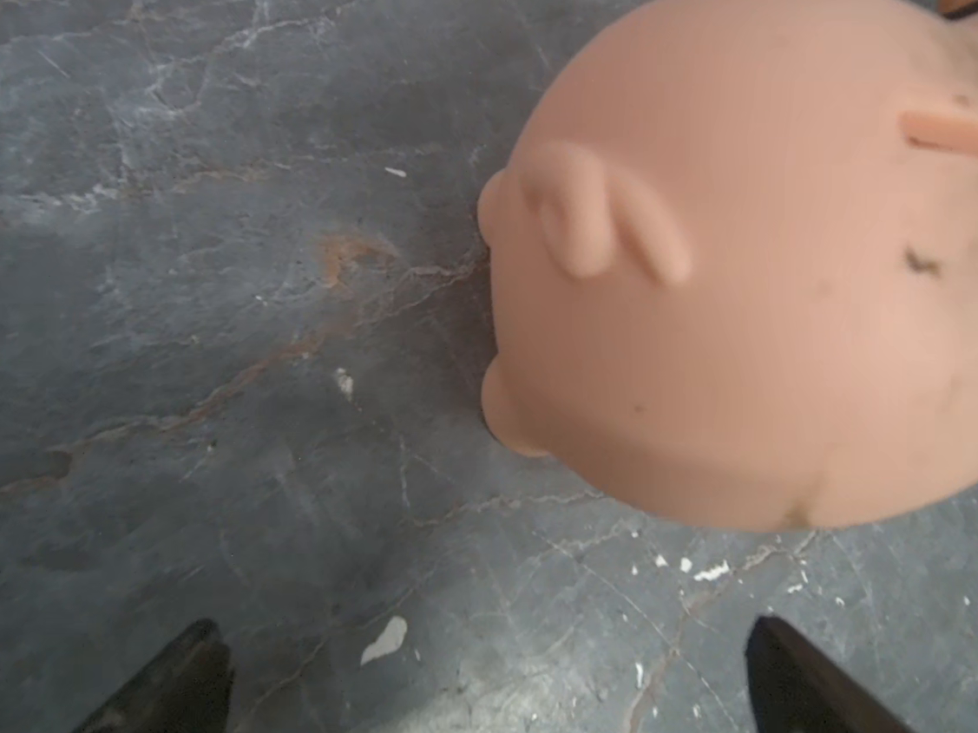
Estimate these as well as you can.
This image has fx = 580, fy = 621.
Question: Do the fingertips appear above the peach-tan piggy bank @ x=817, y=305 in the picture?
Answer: No.

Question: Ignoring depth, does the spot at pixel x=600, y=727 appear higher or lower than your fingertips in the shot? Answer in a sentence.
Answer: In the shot, the spot at pixel x=600, y=727 appears lower than the fingertips.

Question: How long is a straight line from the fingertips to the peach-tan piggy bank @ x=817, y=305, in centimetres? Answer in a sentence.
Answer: The gap from the gripper tips to the peach-tan piggy bank @ x=817, y=305 is around 6.9 cm.

